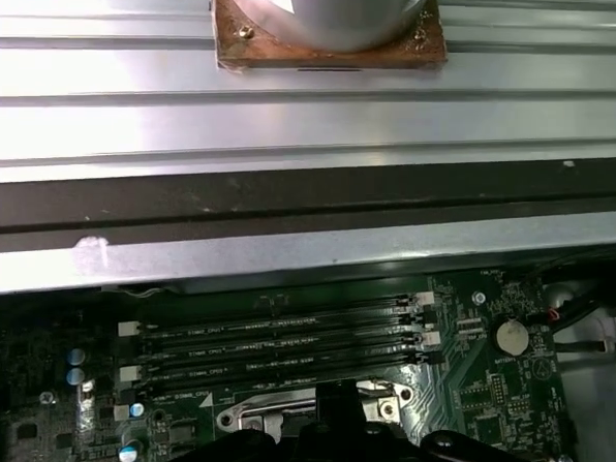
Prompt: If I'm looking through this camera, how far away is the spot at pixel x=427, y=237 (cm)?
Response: 7.8 cm

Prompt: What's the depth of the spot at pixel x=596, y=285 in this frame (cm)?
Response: 26.1 cm

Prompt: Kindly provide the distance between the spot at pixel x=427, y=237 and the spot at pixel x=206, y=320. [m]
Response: 0.157 m

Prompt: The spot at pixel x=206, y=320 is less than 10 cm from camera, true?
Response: No

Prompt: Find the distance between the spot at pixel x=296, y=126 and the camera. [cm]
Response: 26.7 cm

